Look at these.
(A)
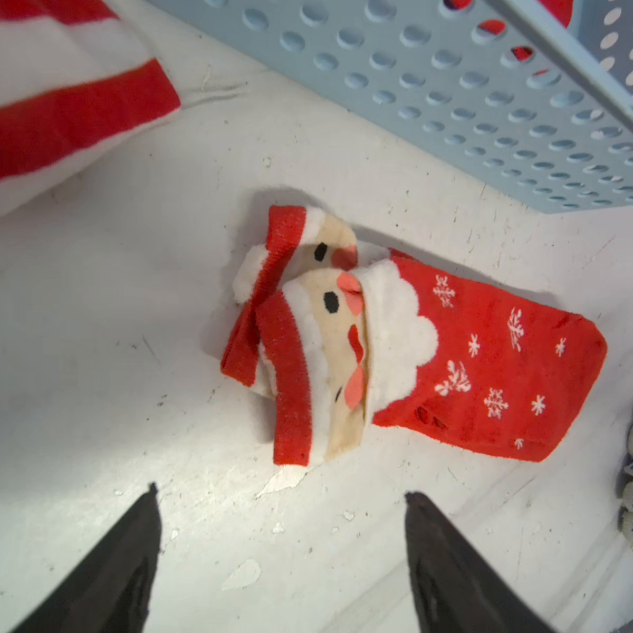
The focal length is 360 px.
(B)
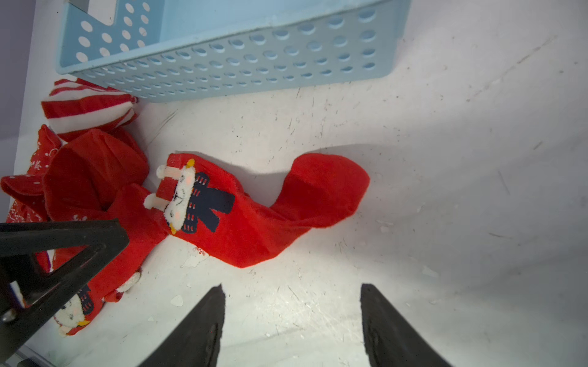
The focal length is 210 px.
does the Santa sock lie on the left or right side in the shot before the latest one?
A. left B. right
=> B.
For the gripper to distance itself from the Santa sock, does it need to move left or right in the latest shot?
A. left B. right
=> B.
